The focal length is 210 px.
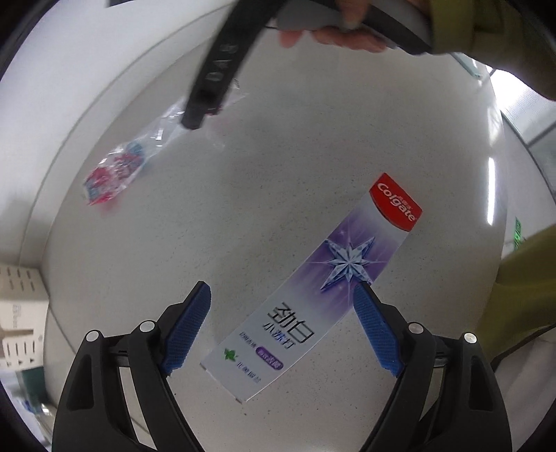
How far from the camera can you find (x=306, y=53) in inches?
9.08

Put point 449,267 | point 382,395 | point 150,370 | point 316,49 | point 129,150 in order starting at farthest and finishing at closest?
point 316,49 → point 129,150 → point 449,267 → point 382,395 → point 150,370

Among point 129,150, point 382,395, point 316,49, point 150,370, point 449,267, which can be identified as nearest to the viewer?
point 150,370

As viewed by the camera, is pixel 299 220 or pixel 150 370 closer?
pixel 150 370

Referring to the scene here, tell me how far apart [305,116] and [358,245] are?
0.149 meters

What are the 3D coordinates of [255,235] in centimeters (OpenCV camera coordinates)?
(-2.2, 0.5, 18.1)

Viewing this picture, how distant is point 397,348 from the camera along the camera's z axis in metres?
0.064

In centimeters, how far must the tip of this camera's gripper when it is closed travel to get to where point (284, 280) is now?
4.3

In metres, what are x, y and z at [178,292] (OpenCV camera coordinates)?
(-0.094, 0.057, 0.172)

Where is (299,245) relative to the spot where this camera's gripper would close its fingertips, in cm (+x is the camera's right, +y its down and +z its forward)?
(1.6, -2.1, 4.8)

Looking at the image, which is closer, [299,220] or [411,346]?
[411,346]

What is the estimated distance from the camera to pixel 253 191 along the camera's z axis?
18.8cm

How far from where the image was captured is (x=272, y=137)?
0.200 m

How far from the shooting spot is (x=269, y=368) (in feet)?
0.407

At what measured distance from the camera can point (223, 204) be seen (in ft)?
0.612

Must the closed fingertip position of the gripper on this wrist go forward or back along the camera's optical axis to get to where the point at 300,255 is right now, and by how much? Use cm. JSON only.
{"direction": "forward", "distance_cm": 4.6}

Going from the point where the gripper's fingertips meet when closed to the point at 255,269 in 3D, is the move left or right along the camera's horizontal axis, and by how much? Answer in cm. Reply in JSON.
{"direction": "left", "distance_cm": 2.1}

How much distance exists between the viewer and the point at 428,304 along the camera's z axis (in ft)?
0.538

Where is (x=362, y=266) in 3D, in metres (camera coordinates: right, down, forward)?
(0.056, 0.025, 0.137)

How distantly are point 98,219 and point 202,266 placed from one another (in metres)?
0.160

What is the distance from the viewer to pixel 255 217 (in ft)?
0.603

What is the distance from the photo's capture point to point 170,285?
0.173 meters

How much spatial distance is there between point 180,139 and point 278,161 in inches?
4.57

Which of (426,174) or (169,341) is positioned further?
(426,174)

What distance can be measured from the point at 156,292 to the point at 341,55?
0.387 m

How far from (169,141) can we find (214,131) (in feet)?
0.181

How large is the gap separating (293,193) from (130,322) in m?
0.214
